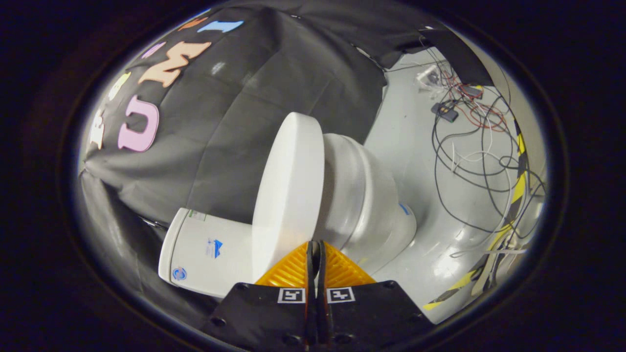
Q: The grey floor at pixel (415, 161) is how far from the camera, in inches? Reply in plain English.
A: Maybe 19.9 inches.
Q: Point (399, 134) is how far from the camera, in inches? Reply in plain English.
A: Maybe 23.7 inches.
Q: Point (212, 139) is how far from the camera, in inches? Reply in plain English.
A: Maybe 21.6 inches.
Q: Point (290, 91) is how far from the camera, in inches? Reply in plain English.
A: Maybe 24.0 inches.
Q: Point (452, 218) is how far from the camera, in inches? Reply in plain English.
A: Maybe 12.9 inches.
